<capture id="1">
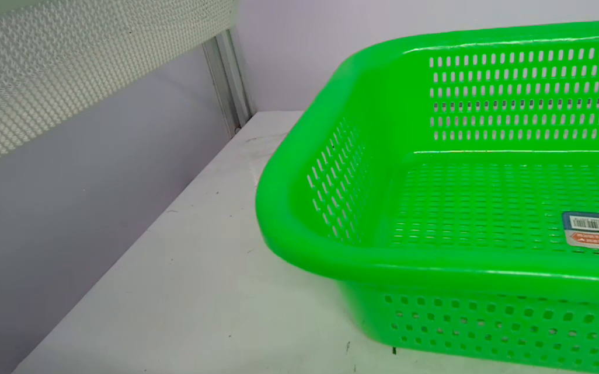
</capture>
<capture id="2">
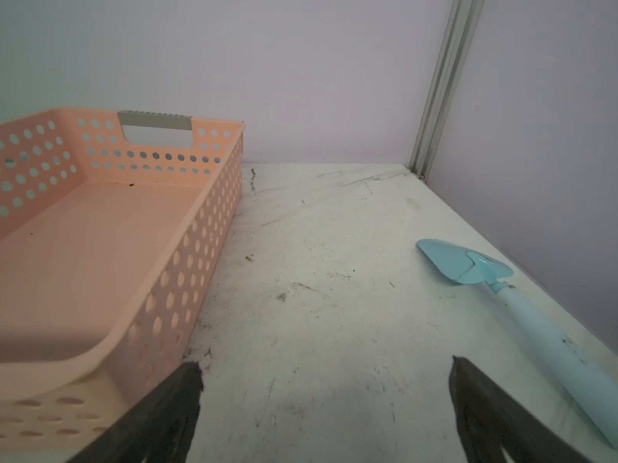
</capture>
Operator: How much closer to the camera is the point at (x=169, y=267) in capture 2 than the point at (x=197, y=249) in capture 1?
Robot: 0.212 meters
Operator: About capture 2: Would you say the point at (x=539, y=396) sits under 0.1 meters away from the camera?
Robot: no
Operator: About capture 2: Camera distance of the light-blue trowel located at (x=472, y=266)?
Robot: 0.226 meters
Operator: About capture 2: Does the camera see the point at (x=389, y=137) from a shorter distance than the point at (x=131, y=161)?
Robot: no
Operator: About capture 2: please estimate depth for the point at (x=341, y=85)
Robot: 0.425 meters
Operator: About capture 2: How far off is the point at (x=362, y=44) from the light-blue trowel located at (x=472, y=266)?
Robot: 0.357 meters
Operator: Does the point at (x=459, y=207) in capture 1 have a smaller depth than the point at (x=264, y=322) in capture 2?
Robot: no
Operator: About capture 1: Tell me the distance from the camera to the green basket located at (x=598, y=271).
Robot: 0.110 meters
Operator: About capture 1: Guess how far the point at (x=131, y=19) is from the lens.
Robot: 0.211 meters
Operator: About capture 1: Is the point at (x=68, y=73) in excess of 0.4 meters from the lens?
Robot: no
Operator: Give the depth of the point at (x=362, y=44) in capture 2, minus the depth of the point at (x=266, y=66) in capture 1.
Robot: -0.141 meters
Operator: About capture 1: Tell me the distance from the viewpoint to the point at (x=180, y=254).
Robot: 0.339 meters
